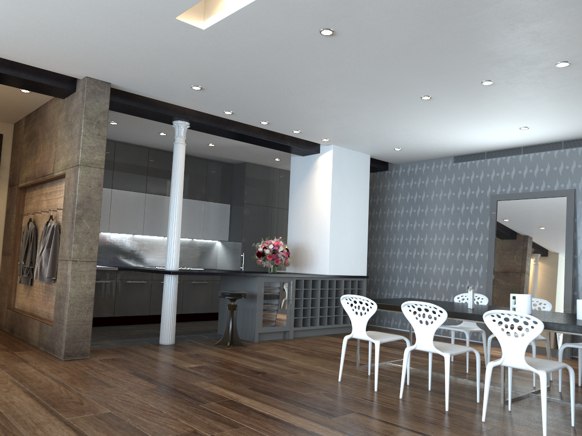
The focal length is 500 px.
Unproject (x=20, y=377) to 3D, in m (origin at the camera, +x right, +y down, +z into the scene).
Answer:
(-2.36, 1.39, 4.41)

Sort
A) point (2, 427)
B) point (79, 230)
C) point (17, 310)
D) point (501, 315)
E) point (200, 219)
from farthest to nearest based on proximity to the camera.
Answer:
point (200, 219) > point (17, 310) > point (79, 230) > point (501, 315) > point (2, 427)

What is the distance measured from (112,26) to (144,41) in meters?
0.32

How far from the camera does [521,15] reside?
3.72m

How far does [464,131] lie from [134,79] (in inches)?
171

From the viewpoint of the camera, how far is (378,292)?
932 centimetres

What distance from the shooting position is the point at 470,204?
26.6ft

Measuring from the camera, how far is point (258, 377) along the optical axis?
4811 mm

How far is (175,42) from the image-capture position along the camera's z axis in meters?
4.45

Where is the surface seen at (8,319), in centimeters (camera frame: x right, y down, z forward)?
(-382, 137, 682)

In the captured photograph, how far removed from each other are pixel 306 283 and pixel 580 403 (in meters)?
4.08

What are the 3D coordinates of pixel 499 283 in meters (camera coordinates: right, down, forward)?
(3.11, 0.97, 7.51)

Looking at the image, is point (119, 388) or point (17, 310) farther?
point (17, 310)

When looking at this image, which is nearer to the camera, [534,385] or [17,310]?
[534,385]

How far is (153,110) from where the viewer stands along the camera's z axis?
20.5ft

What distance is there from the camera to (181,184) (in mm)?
6604

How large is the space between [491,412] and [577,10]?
3.08m

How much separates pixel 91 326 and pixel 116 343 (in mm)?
1037

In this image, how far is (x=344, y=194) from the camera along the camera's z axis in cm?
813

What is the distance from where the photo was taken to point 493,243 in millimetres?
7678

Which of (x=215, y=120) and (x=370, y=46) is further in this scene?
(x=215, y=120)

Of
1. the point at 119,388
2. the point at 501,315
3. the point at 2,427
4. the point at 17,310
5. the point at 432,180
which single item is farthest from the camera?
the point at 432,180

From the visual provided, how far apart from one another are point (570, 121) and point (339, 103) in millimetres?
2905
